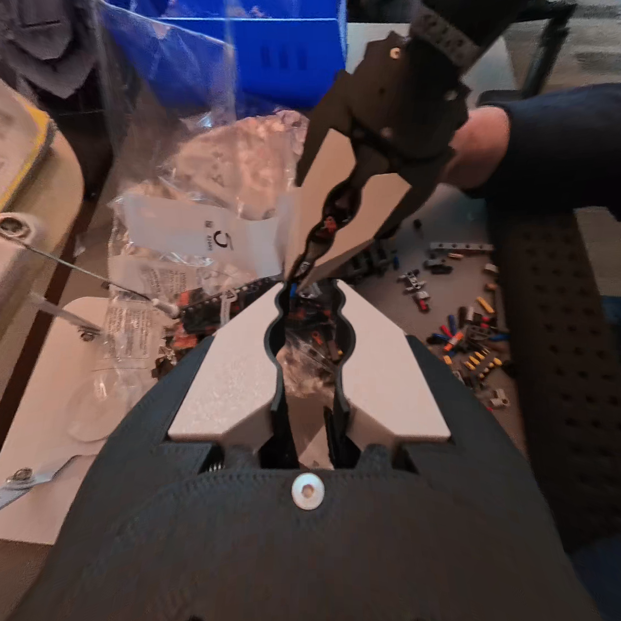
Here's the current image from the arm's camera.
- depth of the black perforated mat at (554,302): 26.6 cm
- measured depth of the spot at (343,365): 8.2 cm
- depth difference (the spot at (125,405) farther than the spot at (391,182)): 8.5 cm
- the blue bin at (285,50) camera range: 32.2 cm
